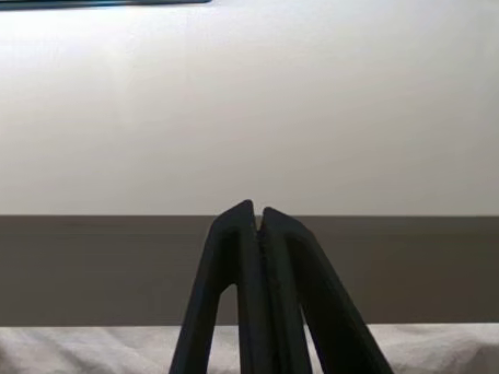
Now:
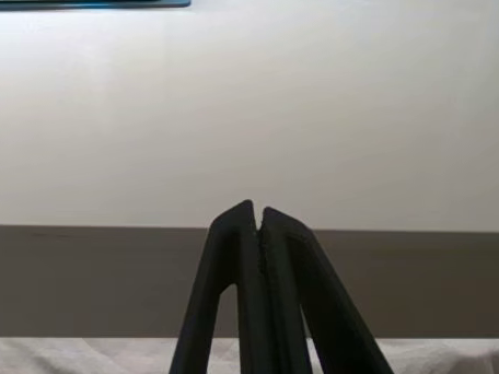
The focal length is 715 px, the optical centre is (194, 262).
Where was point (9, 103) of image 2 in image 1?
[39, 98]
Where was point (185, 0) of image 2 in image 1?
out of view
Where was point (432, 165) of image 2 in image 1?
[457, 152]
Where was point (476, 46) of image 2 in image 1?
[495, 36]
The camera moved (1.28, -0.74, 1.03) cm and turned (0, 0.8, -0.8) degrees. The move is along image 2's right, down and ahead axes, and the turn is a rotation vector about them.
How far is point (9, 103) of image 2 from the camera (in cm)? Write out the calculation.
Same point in image 1: (39, 98)
Lens distortion: small
Corrected for the turn = (39, 98) rotated by (0, -0.8, 0.8) degrees = (31, 95)
Disparity in x = 31 - 9 = 22 px
Pixels from centre = 31 - 194 = -163 px
Depth = (focal length × move right - pixels from centre × move ahead) / disparity = (715 × 1.28 - (-163) × 1.03) / 22 = (915.2 - (-167.89)) / 22 = 1083.09 / 22 = 49.2 cm
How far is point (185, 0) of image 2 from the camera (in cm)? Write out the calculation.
Same point in image 1: out of view, so can't triangulate
Depth by eye ≈ 62.5 cm
